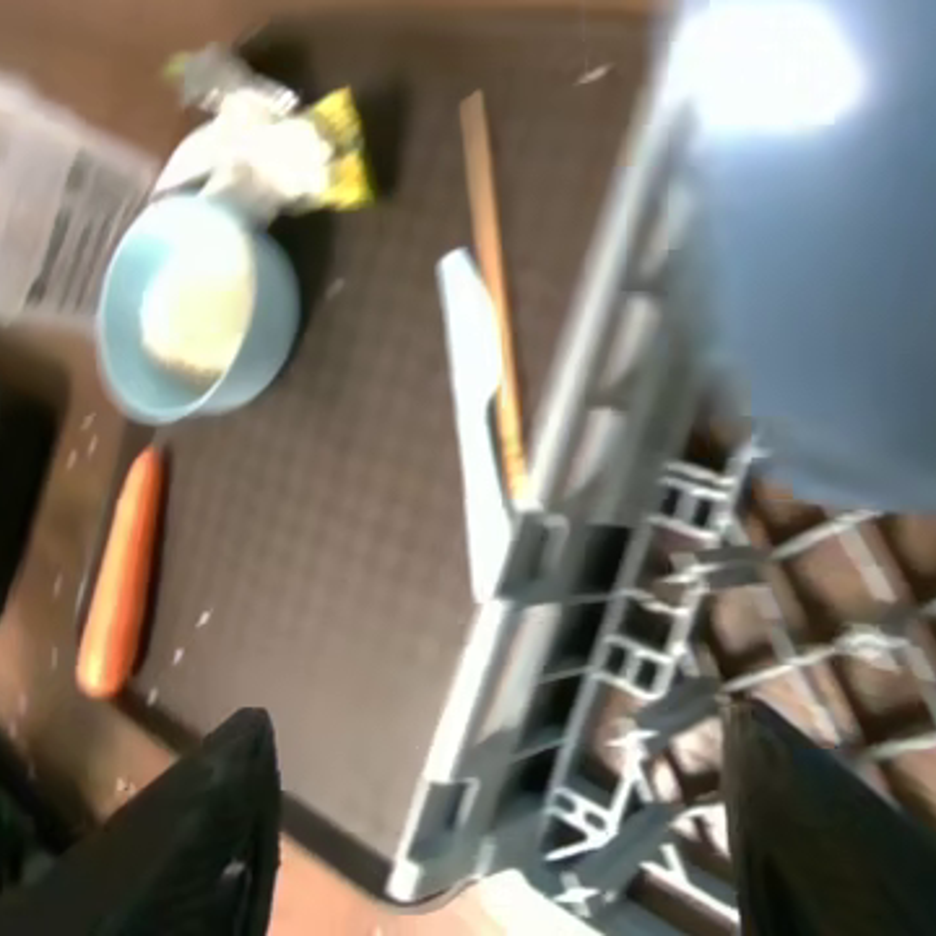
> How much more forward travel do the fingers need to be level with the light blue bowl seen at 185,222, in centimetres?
38.8 centimetres
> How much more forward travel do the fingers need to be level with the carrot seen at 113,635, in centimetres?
32.2 centimetres
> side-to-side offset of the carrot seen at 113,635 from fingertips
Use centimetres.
left: 22.0 centimetres
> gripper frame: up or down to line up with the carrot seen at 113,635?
down
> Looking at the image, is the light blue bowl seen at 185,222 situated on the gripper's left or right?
left
